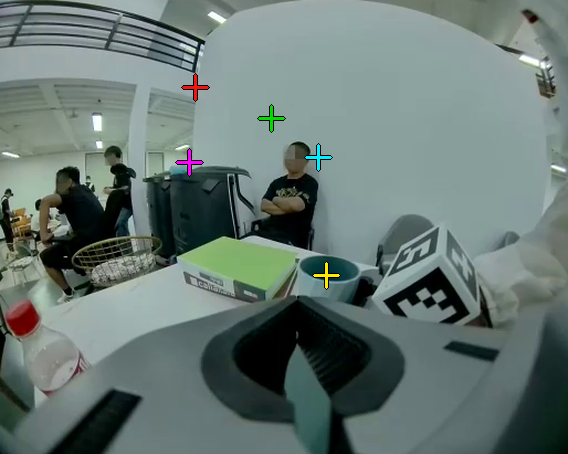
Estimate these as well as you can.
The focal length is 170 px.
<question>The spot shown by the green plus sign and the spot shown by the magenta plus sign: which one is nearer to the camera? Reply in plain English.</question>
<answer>Should be the spot shown by the green plus sign.</answer>
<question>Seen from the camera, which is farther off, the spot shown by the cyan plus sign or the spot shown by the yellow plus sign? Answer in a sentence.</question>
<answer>The spot shown by the cyan plus sign is deeper.</answer>
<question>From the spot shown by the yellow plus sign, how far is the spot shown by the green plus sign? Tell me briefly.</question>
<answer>About 5 feet, straight-line.</answer>
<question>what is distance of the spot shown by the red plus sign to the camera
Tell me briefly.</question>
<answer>Somewhere near 7 feet.</answer>
